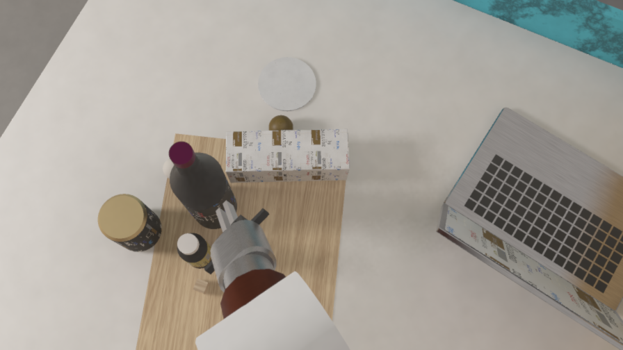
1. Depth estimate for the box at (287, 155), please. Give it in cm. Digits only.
98.5
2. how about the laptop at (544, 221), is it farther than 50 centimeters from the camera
yes
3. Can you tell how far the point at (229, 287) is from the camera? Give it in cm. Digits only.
54.2
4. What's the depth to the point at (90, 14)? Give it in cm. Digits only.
112.9
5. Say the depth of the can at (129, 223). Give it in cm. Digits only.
91.0
